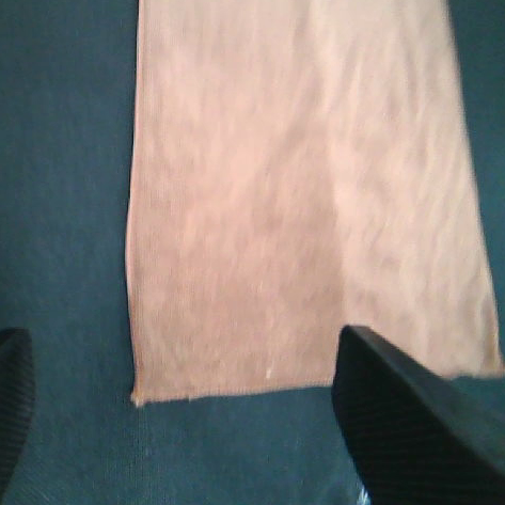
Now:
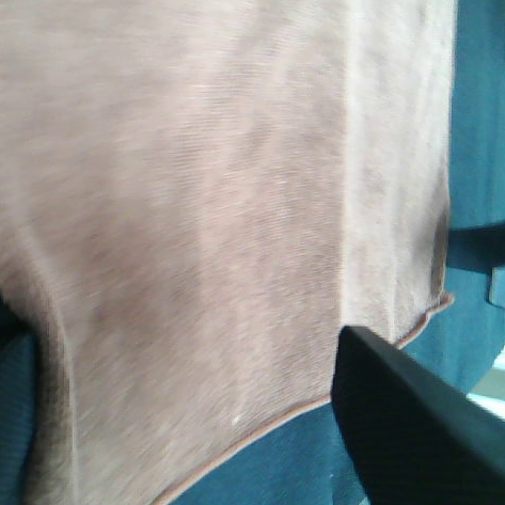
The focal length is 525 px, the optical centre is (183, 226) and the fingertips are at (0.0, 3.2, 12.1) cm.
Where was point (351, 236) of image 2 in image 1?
[355, 284]
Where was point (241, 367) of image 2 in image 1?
[271, 344]
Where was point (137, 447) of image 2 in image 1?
[201, 356]
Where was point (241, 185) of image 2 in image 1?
[263, 244]
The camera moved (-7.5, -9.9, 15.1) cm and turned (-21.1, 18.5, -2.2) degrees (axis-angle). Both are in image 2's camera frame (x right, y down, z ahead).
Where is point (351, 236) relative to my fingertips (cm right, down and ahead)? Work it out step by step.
Match in image 1: (355, 284)
Lens distortion: small
With the camera's turn undone = (355, 284) rotated by (21.1, -18.5, 2.2) degrees = (181, 91)
Shift in x = 181 - 351 = -170 px
Pixels from centre = 181 - 183 = -2 px
Depth = (focal length × move right - pixels from centre × move ahead) / shift = (525 × (-7.5) - (-2) × 15.1) / (-170) = (-3937.5 - (-30.2)) / (-170) = -3907.3 / (-170) = 23.0 cm
Right of the camera = (x - centre x) × depth / focal length = (351 - 183) × 23.0 / 525 = 7.4 cm
Down from the camera = (y - centre y) × depth / focal length = (236 - 226) × 23.0 / 525 = 0.4 cm
From the fingertips = (right, down, depth) - fingertips = (7.4, 0.4, 23.0) - (0.0, 3.2, 12.1) = (7.4, -2.8, 10.9) cm
Between the fingers? no
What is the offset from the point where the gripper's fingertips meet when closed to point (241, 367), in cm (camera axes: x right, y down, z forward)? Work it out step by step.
Match in image 1: (271, 344)
Lens distortion: small
With the camera's turn undone = (271, 344) rotated by (21.1, -18.5, 2.2) degrees = (97, 146)
Shift in y = 146 - 367 = -221 px
Pixels from centre = 146 - 226 = -80 px
Depth = (focal length × move down - pixels from centre × move ahead) / shift = (525 × (-9.9) - (-80) × 15.1) / (-221) = (-5197.5 - (-1208)) / (-221) = -3989.5 / (-221) = 18.1 cm
Right of the camera = (x - centre x) × depth / focal length = (241 - 183) × 18.1 / 525 = 2.0 cm
Down from the camera = (y - centre y) × depth / focal length = (367 - 226) × 18.1 / 525 = 4.9 cm
From the fingertips = (right, down, depth) - fingertips = (2.0, 4.9, 18.1) - (0.0, 3.2, 12.1) = (2.0, 1.7, 6.0) cm
Between the fingers? no
